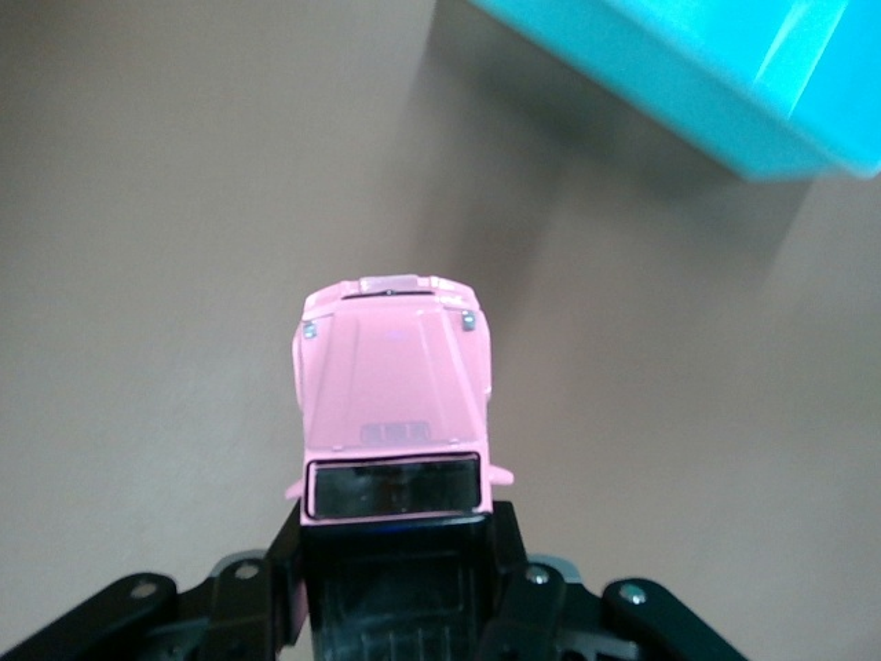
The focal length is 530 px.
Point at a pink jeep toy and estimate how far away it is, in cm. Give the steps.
Location: (393, 378)
Opposite edges: (383, 277), (402, 519)
Apparent size = sqrt((402 - 383)**2 + (519 - 277)**2) = 243 px
Actual size ~ 6.4 cm
Distance = focal length * actual size / apparent size = 530 * 6.4 / 243 = 14.0 cm
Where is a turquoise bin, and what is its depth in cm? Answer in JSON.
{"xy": [763, 97], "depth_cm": 30.9}
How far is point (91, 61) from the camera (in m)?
0.35
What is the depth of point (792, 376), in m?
0.47
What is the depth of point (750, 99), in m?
0.32
